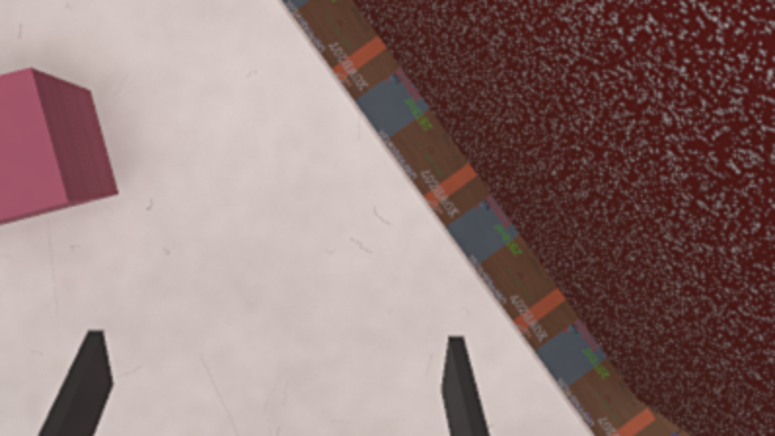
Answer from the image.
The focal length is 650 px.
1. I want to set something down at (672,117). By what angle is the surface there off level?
90 degrees
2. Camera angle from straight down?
9 degrees
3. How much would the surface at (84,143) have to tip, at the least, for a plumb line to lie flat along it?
0 degrees
